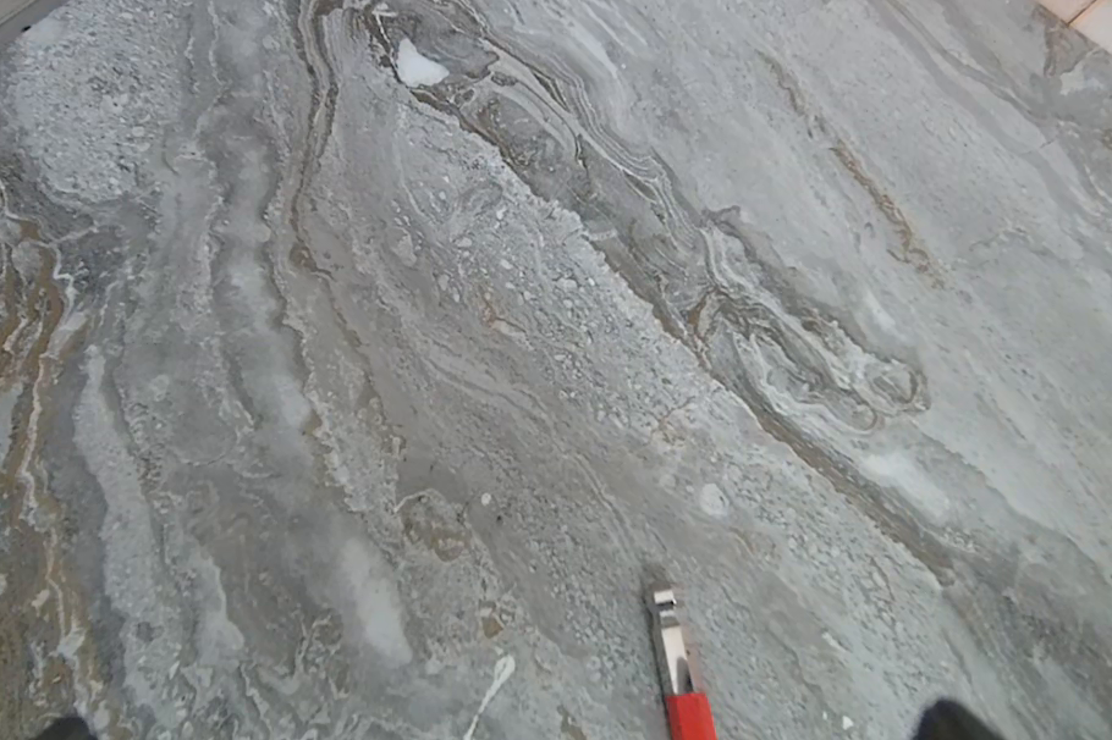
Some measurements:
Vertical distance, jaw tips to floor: 134 mm
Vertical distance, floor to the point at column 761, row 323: 0 mm
